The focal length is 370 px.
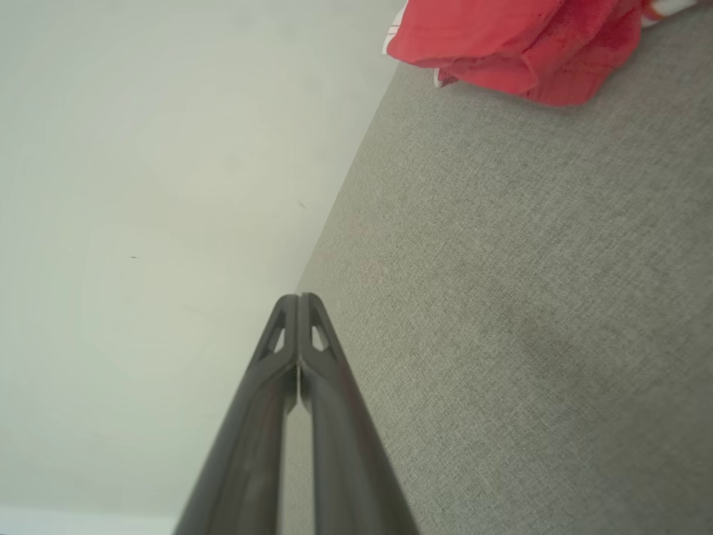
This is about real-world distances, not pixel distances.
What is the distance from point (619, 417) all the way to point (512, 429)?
0.05m

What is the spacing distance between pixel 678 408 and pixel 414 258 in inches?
7.05

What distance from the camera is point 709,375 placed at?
4.84 inches

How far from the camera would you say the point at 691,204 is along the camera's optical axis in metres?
0.14

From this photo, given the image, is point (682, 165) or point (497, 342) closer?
point (682, 165)

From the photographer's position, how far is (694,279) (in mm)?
135

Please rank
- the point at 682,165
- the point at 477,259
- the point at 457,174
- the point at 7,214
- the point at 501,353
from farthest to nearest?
the point at 7,214 > the point at 457,174 > the point at 477,259 > the point at 501,353 > the point at 682,165

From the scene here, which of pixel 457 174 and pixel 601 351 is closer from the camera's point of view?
pixel 601 351

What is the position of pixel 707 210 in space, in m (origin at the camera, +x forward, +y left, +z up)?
(0.138, -0.122, 0.020)

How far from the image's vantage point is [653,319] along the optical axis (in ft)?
0.46

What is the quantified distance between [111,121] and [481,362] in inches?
19.27

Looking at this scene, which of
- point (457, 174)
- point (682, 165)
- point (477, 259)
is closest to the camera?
point (682, 165)

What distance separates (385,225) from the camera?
350mm

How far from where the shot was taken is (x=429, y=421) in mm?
217

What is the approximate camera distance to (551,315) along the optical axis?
0.575 feet

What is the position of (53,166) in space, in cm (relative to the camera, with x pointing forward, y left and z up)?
(42.3, 38.2, 13.1)

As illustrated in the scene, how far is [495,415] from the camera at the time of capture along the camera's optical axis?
0.18 m

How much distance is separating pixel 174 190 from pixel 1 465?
0.61 m

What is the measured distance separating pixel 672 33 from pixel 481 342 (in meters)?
0.16

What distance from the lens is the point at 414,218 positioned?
12.12 inches

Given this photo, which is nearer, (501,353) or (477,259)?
(501,353)

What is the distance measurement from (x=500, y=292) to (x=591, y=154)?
0.07 meters

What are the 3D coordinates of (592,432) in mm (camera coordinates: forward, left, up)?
(146, -92, -64)
